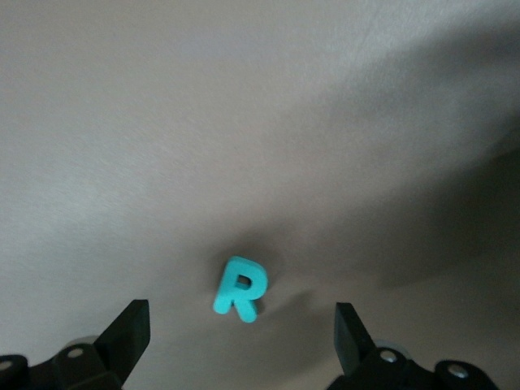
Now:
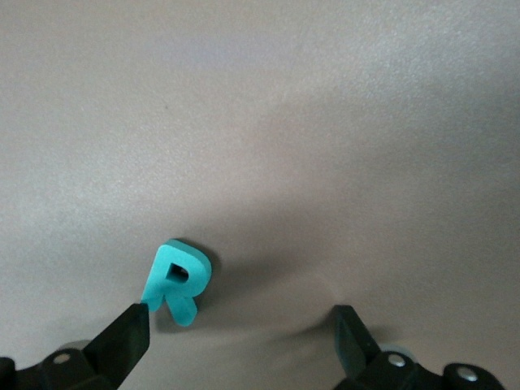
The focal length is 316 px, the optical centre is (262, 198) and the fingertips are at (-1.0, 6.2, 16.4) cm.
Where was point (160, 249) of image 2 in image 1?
[229, 264]
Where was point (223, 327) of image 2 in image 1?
[278, 320]
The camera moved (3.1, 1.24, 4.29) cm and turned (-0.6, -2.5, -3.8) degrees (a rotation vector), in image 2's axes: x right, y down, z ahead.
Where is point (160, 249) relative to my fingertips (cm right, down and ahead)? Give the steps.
In image 1: (229, 264)
Lens distortion: small
Without the rotation = (229, 264) rotated by (0.6, 2.5, 3.8) degrees = (239, 258)
Parallax in x = 239 - 160 = 79 px
Pixels from centre = 239 - 262 = -23 px
Depth = (focal length · move right - pixels from centre · move ahead) / parallax = (316 · 3.1 - (-23) · 4.29) / 79 = (979.6 - (-98.67)) / 79 = 1078.27 / 79 = 13.6 cm
Right of the camera = (x - centre x) · depth / focal length = (160 - 262) · 13.6 / 316 = -4.4 cm
Down from the camera = (y - centre y) · depth / focal length = (249 - 198) · 13.6 / 316 = 2.2 cm
From the fingertips = (right, down, depth) - fingertips = (-4.4, 2.2, 13.6) - (-1.0, 6.2, 16.4) = (-3.4, -4.0, -2.8) cm
Between the fingers? no
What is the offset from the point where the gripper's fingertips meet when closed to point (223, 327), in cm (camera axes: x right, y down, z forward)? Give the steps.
In image 1: (278, 320)
Lens distortion: small
Without the rotation = (278, 320) rotated by (0.6, 2.5, 3.8) degrees = (284, 318)
Parallax in x = 284 - 223 = 61 px
Pixels from centre = 284 - 262 = 22 px
Depth = (focal length · move right - pixels from centre · move ahead) / parallax = (316 · 3.1 - 22 · 4.29) / 61 = (979.6 - 94.38) / 61 = 885.22 / 61 = 14.5 cm
Right of the camera = (x - centre x) · depth / focal length = (223 - 262) · 14.5 / 316 = -1.8 cm
Down from the camera = (y - centre y) · depth / focal length = (327 - 198) · 14.5 / 316 = 5.9 cm
From the fingertips = (right, down, depth) - fingertips = (-1.8, 5.9, 14.5) - (-1.0, 6.2, 16.4) = (-0.8, -0.3, -1.9) cm
Between the fingers? yes
